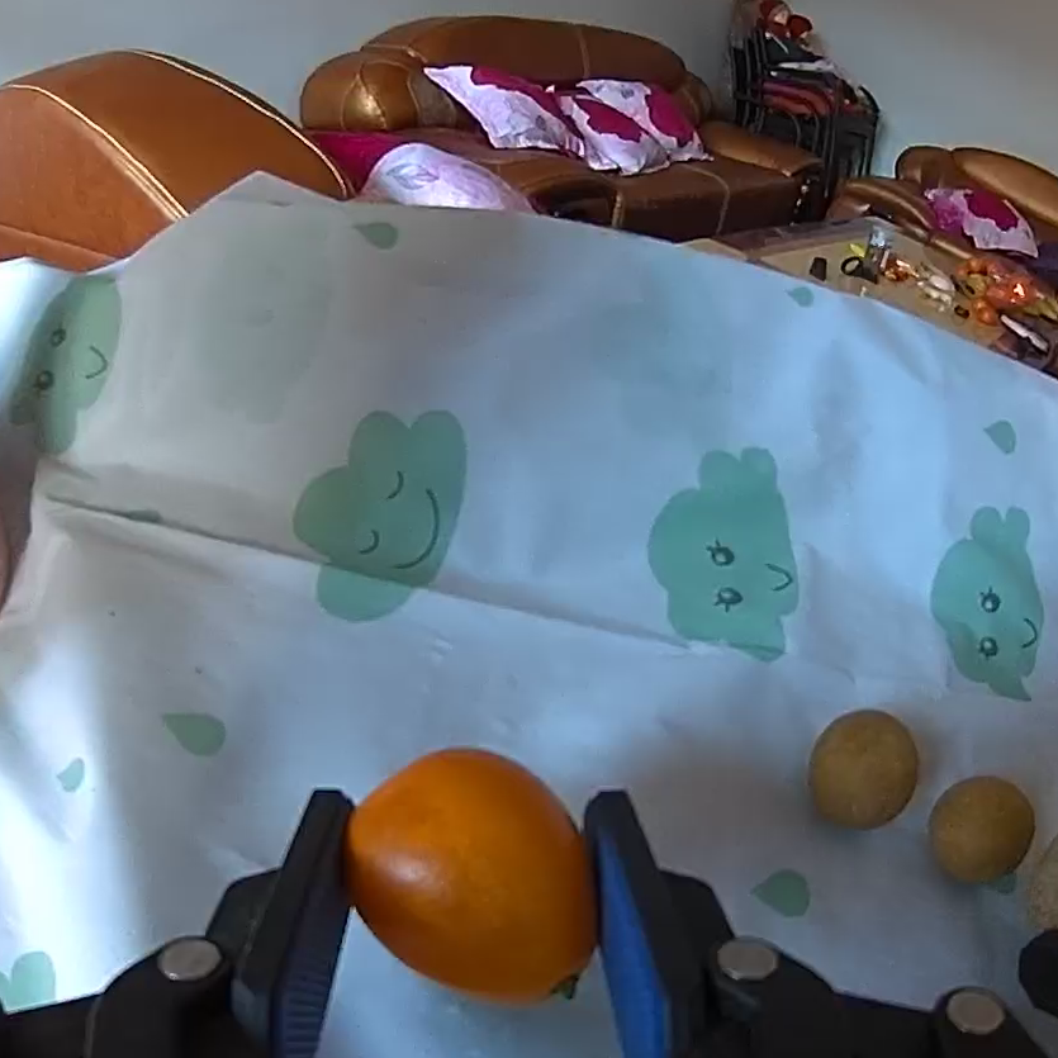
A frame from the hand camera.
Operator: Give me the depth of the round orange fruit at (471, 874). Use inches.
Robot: 3.8 in
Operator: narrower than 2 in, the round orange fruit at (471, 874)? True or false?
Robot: true
